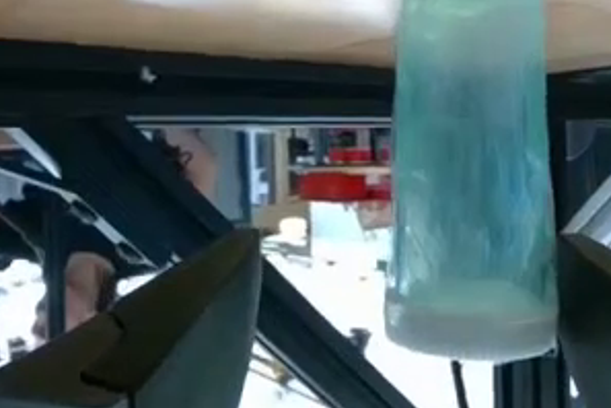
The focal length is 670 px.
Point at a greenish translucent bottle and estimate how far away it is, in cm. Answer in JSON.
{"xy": [470, 147], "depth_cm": 10.0}
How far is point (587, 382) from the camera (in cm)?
9.2
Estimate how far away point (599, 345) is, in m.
0.088
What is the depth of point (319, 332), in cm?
23.8
